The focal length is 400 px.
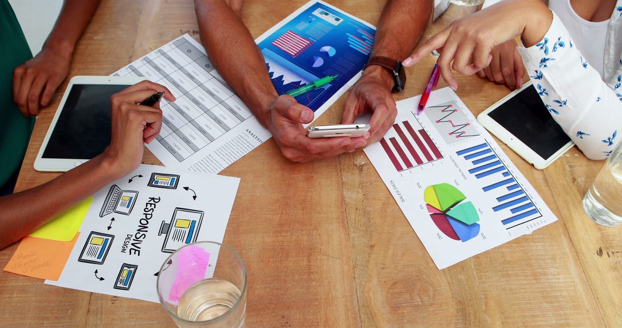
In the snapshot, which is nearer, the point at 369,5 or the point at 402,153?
the point at 402,153

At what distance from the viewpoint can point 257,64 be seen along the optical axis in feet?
3.05

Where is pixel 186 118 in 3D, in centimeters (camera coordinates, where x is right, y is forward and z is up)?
(-27, 87, 10)

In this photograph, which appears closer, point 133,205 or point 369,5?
point 133,205

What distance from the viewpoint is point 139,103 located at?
0.81 meters

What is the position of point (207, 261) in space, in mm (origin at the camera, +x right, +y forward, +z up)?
(-154, 599, -144)

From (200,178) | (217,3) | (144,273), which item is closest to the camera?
(144,273)

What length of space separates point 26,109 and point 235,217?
1.83 ft

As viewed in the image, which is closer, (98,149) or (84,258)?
(84,258)

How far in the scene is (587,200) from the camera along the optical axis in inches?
29.5

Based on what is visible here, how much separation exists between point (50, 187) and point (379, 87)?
66 cm

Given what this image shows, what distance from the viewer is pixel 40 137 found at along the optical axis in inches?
32.0

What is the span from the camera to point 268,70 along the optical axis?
950mm

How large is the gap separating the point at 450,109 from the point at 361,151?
0.77 feet

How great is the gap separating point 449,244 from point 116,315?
548 mm

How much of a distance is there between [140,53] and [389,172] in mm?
660

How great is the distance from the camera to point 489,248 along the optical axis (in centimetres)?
70

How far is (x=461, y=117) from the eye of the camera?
34.4 inches

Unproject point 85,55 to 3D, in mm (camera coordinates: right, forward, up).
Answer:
(-537, 964, 259)

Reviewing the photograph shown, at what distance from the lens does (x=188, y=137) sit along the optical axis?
835 mm

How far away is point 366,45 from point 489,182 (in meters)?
0.46

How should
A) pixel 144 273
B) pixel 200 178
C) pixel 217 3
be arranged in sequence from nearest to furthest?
pixel 144 273, pixel 200 178, pixel 217 3

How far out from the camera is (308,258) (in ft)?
2.22
